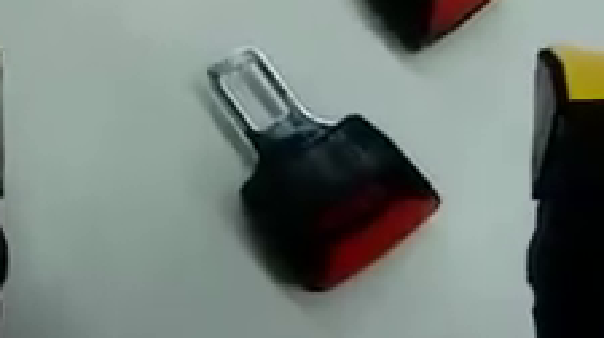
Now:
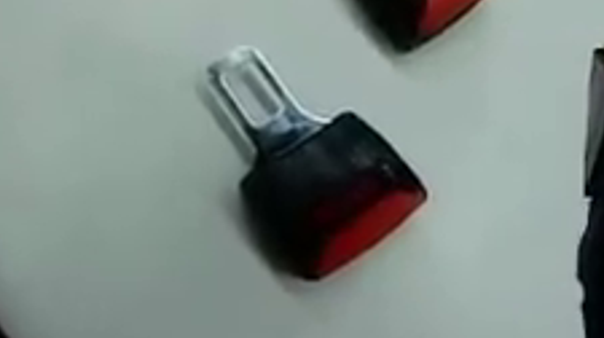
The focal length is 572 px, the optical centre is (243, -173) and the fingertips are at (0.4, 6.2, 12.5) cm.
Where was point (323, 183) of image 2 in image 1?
[328, 190]
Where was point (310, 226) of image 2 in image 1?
[314, 235]
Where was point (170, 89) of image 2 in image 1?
[173, 91]
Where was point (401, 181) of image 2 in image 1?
[411, 187]
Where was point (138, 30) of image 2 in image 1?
[138, 31]
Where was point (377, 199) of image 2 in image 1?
[385, 207]
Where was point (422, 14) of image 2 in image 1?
[434, 10]
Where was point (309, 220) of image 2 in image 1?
[314, 229]
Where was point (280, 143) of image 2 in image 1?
[283, 147]
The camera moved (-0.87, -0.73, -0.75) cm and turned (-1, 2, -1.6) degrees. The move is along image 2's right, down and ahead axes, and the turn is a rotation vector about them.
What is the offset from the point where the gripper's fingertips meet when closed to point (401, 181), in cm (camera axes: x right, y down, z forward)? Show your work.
Same point in image 1: (411, 187)
Lens distortion: significant, but it mostly cancels in the depth
Corrected for the turn = (411, 187) rotated by (1, -2, 1.6) degrees = (378, 174)
Parallax in x = 378 − 401 = -23 px
Pixels from centre = 378 − 243 = 135 px
Depth = (focal length × move right − pixels from centre × move ahead) ÷ parallax = (572 × (-0.87) − 135 × (-0.75)) ÷ (-23) = (-497.64 − (-101.25)) ÷ (-23) = -396.39 ÷ (-23) = 17.2 cm
Right of the camera ≈ 5.7 cm
Down from the camera ≈ 12.8 cm
Offset = (right, down, depth) − fingertips = (5.7, 12.8, 17.2) − (0.4, 6.2, 12.5) = (5.3, 6.6, 4.7) cm
Between the fingers? no
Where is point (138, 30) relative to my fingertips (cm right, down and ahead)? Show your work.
Same point in image 1: (138, 31)
Lens distortion: significant, but it mostly cancels in the depth
Corrected for the turn = (138, 31) rotated by (1, -2, 1.6) degrees = (112, 18)
Parallax in x = 112 − 138 = -26 px
Pixels from centre = 112 − 243 = -131 px
Depth = (focal length × move right − pixels from centre × move ahead) ÷ parallax = (572 × (-0.87) − (-131) × (-0.75)) ÷ (-26) = (-497.64 − 98.25) ÷ (-26) = -595.89 ÷ (-26) = 22.9 cm
Right of the camera ≈ -4.5 cm
Down from the camera ≈ 8.7 cm
Offset = (right, down, depth) − fingertips = (-4.5, 8.7, 22.9) − (0.4, 6.2, 12.5) = (-4.9, 2.5, 10.4) cm
Between the fingers? no
